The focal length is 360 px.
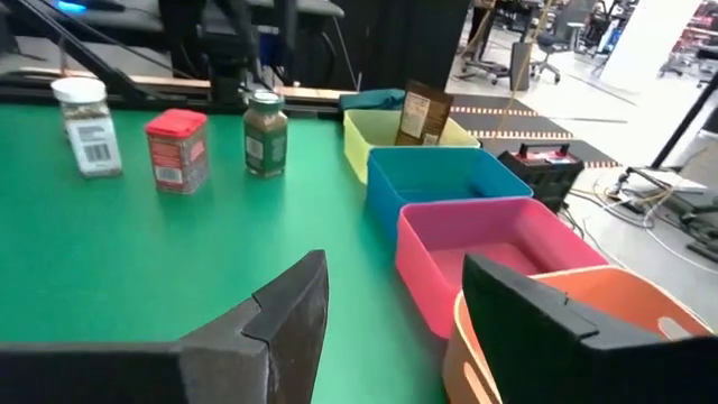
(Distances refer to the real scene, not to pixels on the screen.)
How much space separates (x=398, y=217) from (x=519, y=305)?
0.977 feet

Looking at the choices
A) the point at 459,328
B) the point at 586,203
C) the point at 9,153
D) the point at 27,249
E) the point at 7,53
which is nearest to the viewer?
the point at 459,328

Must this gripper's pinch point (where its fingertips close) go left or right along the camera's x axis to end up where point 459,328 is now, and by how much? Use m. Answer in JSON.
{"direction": "right", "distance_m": 0.053}

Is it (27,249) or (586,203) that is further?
(586,203)

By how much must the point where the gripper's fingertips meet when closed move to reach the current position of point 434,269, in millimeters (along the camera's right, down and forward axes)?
(49, 38, 206)

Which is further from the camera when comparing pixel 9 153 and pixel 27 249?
pixel 9 153

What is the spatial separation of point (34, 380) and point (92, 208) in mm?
442

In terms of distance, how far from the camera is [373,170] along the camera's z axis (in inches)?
17.79

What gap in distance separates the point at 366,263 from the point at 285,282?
314 mm

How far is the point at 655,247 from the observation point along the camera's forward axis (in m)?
2.129

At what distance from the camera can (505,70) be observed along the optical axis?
4.313 meters

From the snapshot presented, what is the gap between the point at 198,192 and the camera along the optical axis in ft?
1.458

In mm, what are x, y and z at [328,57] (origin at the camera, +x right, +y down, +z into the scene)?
(-151, -587, 1459)

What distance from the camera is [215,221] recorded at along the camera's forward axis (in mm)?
407

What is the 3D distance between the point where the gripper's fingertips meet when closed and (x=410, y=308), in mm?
261

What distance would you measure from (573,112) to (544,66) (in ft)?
3.909

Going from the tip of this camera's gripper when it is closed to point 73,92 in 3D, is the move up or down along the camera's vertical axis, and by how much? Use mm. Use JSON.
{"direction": "up", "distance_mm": 135}

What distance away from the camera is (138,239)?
366 mm

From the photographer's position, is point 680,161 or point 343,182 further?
point 680,161

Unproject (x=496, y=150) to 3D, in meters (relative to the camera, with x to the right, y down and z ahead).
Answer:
(1.004, -0.412, 2.806)

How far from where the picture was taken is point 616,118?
13.241 feet

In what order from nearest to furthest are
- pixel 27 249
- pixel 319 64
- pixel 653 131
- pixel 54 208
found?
pixel 27 249 < pixel 54 208 < pixel 319 64 < pixel 653 131

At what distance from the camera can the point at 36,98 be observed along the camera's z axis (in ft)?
1.787

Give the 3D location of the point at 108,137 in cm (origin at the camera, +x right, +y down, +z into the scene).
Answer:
(-29.4, -7.6, 41.3)

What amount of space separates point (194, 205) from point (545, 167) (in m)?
1.824

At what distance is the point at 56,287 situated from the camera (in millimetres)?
307

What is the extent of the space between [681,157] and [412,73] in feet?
7.480
